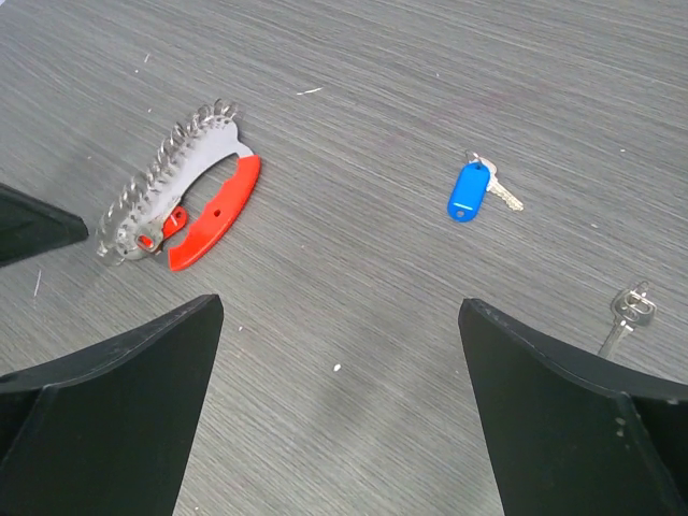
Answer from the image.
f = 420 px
On which side should I place a label so it sits over the small silver key near column 634, row 311, left or right?
=> Right.
If a pointer moved straight across the picture from left to right, would it pass the blue-headed key near column 469, row 192 before the small silver key near column 634, row 311?
=> Yes.
Would the NumPy slice img[:, :img.shape[1] // 2] include the blue-headed key near column 469, row 192?
=> No.
